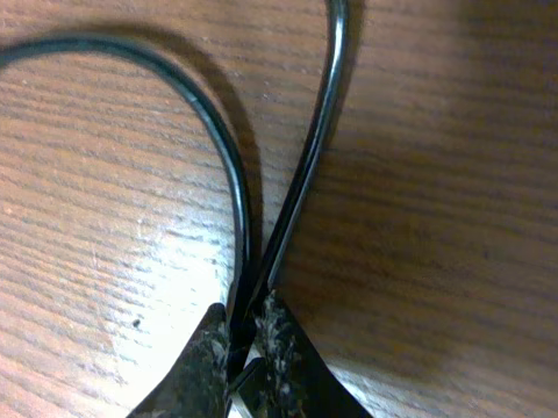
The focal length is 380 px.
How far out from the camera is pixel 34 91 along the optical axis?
0.10 metres

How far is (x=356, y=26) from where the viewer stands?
8.4cm

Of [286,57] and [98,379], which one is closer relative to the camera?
[286,57]

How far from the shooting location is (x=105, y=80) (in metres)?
0.10

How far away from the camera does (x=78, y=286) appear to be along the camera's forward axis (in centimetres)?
10.6

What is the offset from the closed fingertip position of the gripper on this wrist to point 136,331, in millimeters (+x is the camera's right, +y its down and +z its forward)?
(-31, 1, 10)

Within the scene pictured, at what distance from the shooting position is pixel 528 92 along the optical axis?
0.264 feet

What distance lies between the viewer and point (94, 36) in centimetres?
9.3

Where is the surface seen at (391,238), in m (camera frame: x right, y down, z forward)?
(0.025, 0.007, 0.089)

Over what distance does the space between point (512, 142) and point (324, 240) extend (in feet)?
0.14

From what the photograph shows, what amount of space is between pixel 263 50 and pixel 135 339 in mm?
86

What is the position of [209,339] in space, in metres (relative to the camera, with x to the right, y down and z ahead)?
(-0.015, 0.027, 0.078)

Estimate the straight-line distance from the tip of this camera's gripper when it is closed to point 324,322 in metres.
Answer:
0.02

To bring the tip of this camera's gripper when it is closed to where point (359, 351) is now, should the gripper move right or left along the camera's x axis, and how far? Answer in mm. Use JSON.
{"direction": "right", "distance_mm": 29}

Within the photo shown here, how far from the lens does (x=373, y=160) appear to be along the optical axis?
8.7 cm

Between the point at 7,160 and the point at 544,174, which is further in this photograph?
the point at 7,160

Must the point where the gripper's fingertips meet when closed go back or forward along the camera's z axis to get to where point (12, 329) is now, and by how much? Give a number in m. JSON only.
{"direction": "forward", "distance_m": 0.019}

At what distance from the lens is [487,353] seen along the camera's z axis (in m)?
0.09

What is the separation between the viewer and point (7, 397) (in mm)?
118

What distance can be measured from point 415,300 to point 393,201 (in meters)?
0.02

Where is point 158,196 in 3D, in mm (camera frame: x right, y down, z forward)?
(-32, -3, 97)

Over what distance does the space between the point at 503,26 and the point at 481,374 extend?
0.07m

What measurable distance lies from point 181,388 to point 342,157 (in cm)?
5.8

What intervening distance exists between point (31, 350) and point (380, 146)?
121 millimetres
